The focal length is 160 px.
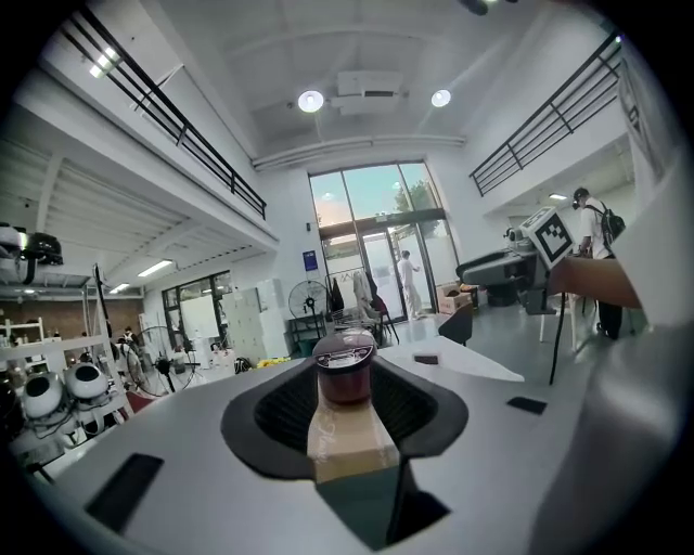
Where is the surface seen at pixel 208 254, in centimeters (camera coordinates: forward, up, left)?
(338.7, 60.7, 331.0)

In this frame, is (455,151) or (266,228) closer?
(266,228)

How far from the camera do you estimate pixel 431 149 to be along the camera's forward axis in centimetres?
397.3

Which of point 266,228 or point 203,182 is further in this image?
point 266,228

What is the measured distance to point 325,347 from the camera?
0.63 m

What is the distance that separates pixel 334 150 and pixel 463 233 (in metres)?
4.16

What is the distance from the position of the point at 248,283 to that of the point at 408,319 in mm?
4146

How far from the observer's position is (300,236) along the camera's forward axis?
383.8cm

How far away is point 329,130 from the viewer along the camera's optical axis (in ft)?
11.88

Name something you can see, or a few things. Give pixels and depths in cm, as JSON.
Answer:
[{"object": "cooker", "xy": [345, 369], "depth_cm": 50.5}]

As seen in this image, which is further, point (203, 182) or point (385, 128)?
point (385, 128)

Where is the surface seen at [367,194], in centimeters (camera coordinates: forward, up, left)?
(418.0, 231.2, -67.8)

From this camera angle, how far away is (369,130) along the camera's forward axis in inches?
143.14

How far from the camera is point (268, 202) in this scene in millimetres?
3888

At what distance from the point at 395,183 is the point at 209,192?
4456 mm

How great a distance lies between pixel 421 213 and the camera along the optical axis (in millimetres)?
4098

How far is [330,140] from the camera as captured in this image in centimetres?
368.1

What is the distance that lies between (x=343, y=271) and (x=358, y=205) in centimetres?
183.7
